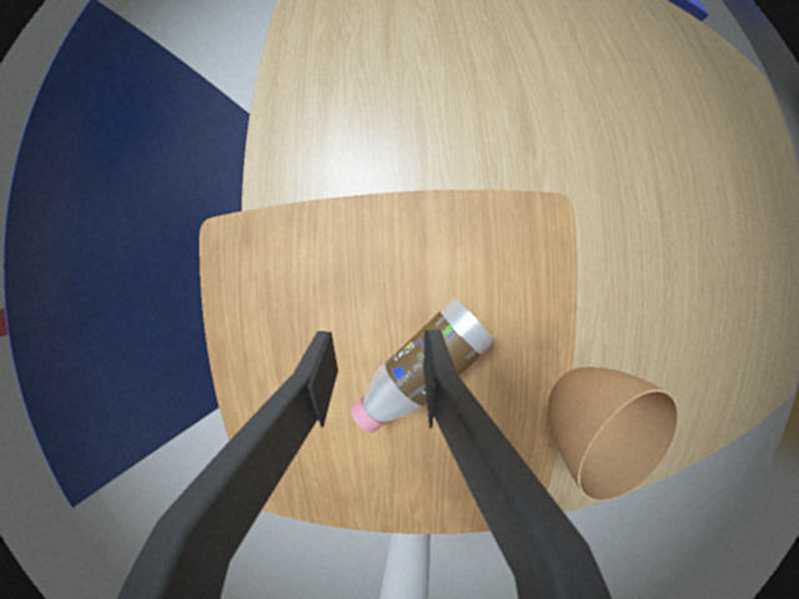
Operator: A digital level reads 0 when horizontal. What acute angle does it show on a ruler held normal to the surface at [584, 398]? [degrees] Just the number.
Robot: 5
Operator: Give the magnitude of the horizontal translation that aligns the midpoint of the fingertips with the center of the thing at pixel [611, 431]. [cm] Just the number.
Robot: 18.8
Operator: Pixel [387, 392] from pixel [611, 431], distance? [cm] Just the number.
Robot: 21.4
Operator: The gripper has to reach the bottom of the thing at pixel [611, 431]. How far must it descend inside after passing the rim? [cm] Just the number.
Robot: 9.4
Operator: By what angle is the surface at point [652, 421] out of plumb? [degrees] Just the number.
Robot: 4
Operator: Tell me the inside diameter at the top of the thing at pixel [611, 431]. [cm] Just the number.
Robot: 9.0
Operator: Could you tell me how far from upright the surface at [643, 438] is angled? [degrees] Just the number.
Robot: 4
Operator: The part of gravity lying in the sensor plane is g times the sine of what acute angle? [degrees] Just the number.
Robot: 8
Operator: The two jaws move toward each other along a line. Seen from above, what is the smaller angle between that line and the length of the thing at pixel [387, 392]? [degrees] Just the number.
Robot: 44
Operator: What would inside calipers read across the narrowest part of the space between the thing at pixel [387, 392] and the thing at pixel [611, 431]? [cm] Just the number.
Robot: 7.5
